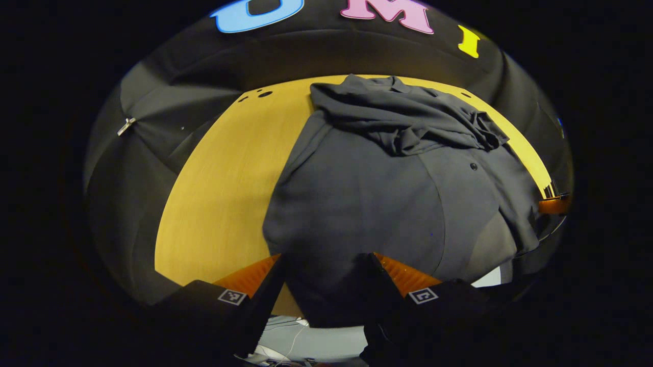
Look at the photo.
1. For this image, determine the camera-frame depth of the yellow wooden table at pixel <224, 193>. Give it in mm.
roughly 217mm
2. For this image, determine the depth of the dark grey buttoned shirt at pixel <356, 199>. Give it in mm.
roughly 182mm
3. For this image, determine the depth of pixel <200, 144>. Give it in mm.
roughly 328mm
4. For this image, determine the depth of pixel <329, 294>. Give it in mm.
roughly 124mm
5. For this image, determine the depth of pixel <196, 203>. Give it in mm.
roughly 211mm
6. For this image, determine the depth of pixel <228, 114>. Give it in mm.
roughly 412mm
